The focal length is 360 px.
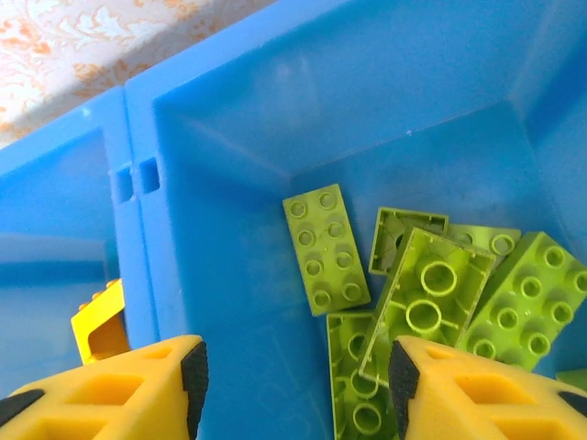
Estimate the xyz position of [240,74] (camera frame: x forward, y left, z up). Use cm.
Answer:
(11.9, 1.9, 4.7)

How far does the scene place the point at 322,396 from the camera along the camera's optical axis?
0.168 m

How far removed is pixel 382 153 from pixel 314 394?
0.411 feet

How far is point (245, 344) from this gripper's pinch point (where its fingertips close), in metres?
0.038

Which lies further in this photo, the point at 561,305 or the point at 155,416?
the point at 561,305

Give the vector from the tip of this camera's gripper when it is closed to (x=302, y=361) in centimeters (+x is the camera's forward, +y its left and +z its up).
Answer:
(6.6, -0.2, -2.9)

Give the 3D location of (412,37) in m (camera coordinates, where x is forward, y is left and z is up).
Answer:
(0.123, -0.040, 0.062)

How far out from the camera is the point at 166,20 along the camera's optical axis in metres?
0.201

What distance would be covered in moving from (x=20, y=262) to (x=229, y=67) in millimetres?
184

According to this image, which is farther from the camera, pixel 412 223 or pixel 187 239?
pixel 412 223

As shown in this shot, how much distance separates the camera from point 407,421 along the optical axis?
0.264 feet

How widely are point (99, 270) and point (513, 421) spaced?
26.1cm

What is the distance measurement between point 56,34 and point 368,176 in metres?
0.181

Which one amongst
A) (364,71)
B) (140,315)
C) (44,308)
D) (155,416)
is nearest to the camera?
(155,416)

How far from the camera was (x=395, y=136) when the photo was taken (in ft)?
0.623

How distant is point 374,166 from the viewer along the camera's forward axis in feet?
0.639

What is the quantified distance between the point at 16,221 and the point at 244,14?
0.172m

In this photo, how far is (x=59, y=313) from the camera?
22.0 cm

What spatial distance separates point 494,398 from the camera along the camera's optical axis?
2.76 inches

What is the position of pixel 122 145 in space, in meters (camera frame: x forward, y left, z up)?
(0.121, 0.059, 0.024)

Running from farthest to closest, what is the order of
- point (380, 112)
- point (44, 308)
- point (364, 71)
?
point (44, 308)
point (380, 112)
point (364, 71)

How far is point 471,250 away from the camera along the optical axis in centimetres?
14.2

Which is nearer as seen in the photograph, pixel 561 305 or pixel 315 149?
pixel 561 305

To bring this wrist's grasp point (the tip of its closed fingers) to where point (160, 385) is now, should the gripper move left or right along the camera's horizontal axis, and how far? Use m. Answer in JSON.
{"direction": "left", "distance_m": 0.025}

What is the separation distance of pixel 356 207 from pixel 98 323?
6.55 inches

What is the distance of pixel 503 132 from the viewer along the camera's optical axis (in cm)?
17.5

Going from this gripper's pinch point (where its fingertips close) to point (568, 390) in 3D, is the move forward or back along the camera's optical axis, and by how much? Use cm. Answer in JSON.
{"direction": "back", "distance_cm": 3.0}
